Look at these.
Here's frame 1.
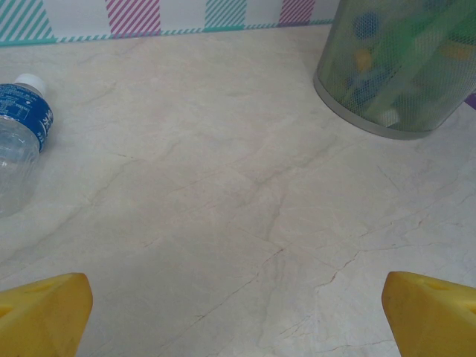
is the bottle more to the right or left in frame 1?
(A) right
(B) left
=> (B)
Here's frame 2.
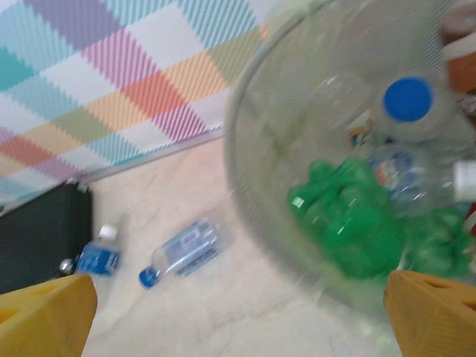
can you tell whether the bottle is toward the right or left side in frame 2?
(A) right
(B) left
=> (A)
